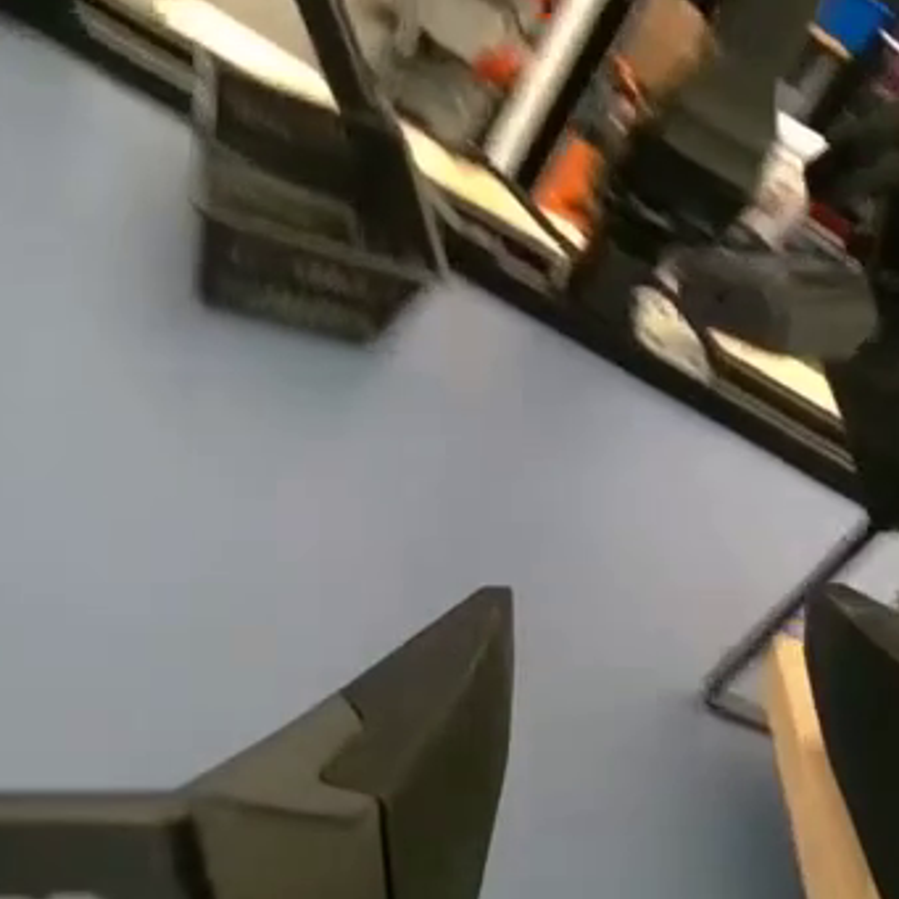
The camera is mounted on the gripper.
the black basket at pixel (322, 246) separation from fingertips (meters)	0.31
